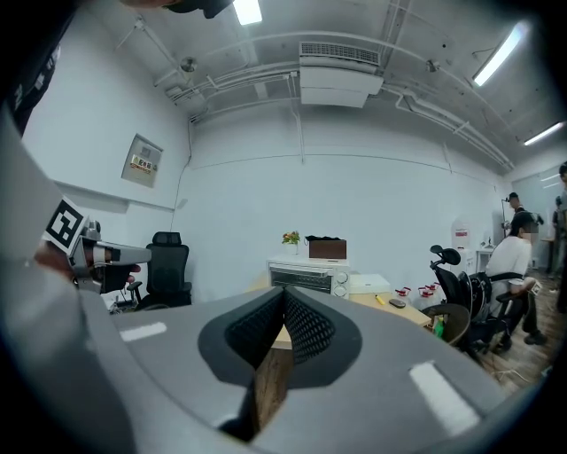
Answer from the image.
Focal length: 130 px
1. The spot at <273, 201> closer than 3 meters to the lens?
yes
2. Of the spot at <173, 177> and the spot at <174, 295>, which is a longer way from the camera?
the spot at <173, 177>
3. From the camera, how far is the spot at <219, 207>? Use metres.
1.65 meters
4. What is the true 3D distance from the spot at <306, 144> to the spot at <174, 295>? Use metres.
2.41 meters
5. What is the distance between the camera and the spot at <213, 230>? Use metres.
1.63 meters
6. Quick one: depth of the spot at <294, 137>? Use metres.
1.63 meters
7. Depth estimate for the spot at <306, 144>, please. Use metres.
1.61 meters
